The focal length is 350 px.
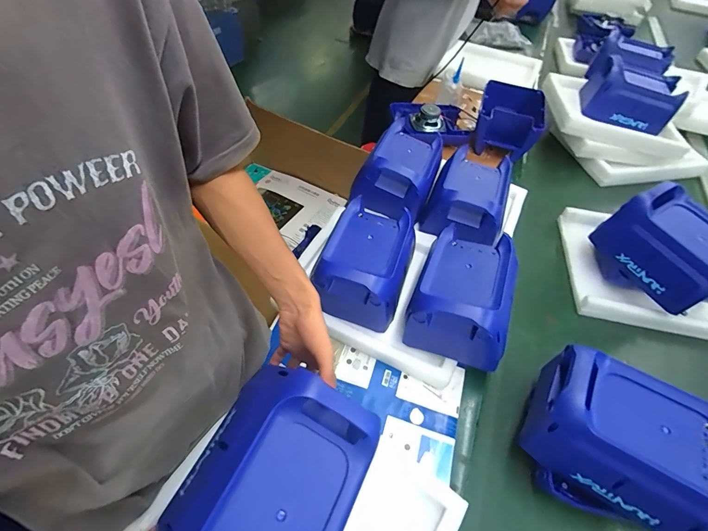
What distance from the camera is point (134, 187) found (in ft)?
0.875

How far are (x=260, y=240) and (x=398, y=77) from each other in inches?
45.71

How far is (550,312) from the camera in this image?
2.537 ft

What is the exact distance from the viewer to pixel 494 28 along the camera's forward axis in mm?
1588

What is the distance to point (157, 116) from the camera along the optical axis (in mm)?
269

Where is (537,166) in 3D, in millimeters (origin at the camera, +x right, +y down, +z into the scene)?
(599, -323, 1139)

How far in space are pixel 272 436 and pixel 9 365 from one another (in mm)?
225

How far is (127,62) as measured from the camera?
0.756ft

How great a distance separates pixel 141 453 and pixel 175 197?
291mm

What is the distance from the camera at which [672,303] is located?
0.668 metres

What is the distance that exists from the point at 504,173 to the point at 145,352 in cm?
76.9

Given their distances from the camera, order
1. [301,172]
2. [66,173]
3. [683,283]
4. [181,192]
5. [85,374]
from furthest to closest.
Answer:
[301,172] → [683,283] → [181,192] → [85,374] → [66,173]

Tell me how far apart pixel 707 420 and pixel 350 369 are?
1.639 feet

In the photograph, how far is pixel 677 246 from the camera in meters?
0.629

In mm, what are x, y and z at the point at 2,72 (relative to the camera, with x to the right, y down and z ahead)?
(-171, -94, 169)

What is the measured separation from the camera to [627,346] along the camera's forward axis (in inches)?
26.86

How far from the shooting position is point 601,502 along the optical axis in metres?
0.477

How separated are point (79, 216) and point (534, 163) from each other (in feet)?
4.050

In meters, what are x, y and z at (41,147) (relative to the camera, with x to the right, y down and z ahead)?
(-0.178, -0.067, 0.199)

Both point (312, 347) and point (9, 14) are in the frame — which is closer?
point (9, 14)

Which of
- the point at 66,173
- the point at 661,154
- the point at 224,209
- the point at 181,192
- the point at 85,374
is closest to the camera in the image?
the point at 66,173

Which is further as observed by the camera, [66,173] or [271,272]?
[271,272]

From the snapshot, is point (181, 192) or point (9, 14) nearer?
point (9, 14)
